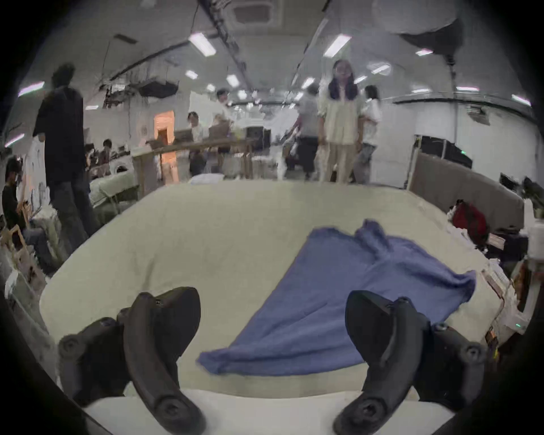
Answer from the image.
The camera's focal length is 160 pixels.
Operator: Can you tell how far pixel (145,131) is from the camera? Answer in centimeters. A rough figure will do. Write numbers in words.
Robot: four hundred ninety-one centimetres
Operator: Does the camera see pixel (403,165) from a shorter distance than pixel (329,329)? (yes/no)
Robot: no
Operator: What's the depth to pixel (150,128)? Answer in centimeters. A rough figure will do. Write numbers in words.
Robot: five hundred two centimetres
